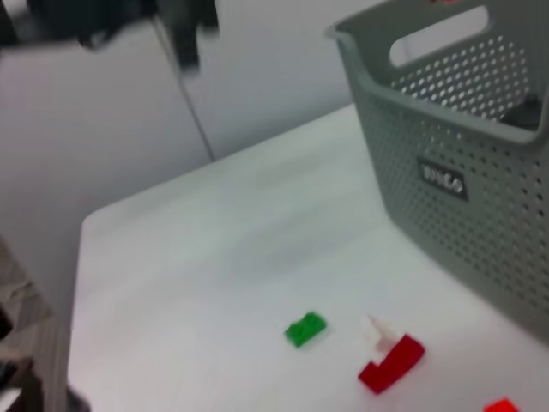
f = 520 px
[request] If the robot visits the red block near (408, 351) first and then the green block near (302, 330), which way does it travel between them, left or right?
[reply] left
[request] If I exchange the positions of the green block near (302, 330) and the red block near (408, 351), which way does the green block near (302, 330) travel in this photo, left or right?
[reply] right
